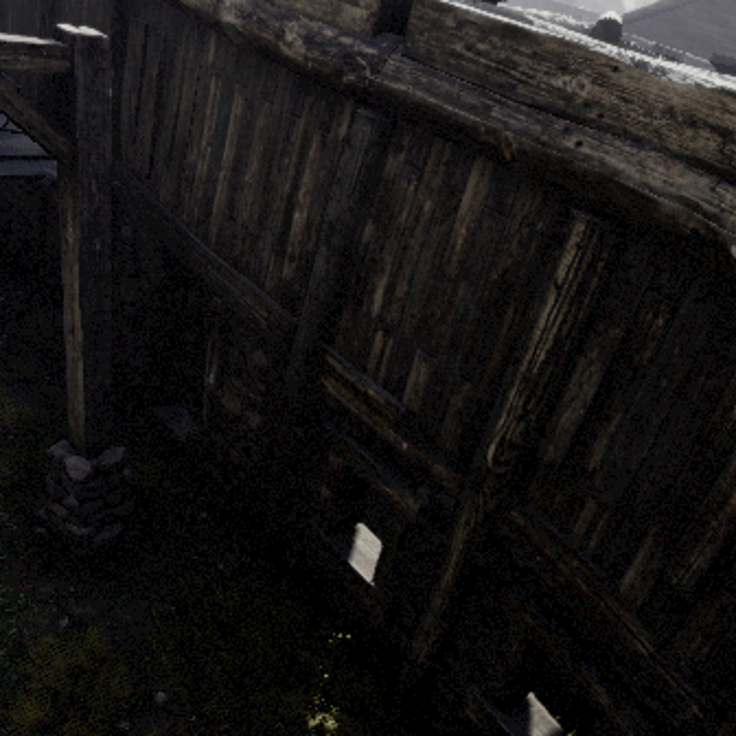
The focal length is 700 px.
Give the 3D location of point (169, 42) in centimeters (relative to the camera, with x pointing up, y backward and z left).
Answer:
(352, -854, 218)

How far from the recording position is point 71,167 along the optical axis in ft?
18.7

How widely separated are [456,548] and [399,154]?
3.23 meters

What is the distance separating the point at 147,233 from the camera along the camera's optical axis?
9426 millimetres

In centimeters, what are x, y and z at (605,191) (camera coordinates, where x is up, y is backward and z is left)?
(105, -446, -147)

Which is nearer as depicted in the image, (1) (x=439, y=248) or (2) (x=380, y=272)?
(1) (x=439, y=248)

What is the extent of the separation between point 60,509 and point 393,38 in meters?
5.30

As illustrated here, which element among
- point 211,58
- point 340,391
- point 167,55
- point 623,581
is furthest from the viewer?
point 167,55

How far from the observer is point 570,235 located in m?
4.63

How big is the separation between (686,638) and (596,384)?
5.74ft

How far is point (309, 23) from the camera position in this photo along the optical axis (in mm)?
6602

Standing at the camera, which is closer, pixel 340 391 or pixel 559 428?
pixel 559 428

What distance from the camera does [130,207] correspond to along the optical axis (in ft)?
31.6

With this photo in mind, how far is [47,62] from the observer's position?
17.3 feet

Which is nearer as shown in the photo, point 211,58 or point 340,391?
point 340,391

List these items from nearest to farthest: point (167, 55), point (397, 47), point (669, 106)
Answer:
point (669, 106)
point (397, 47)
point (167, 55)

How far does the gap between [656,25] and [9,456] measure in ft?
68.0

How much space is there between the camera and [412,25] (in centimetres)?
572

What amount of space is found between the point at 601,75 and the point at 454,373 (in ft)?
7.42

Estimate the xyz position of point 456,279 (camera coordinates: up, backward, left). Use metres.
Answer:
(0.64, -5.54, -0.69)

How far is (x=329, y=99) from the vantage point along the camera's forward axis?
6582 millimetres

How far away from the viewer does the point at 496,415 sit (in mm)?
5209

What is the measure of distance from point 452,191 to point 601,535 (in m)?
2.78
